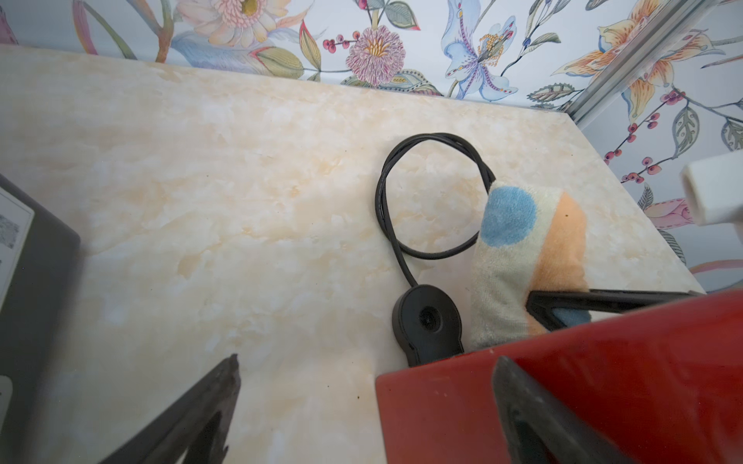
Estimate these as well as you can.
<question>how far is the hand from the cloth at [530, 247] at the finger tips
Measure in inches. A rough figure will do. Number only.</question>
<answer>6</answer>
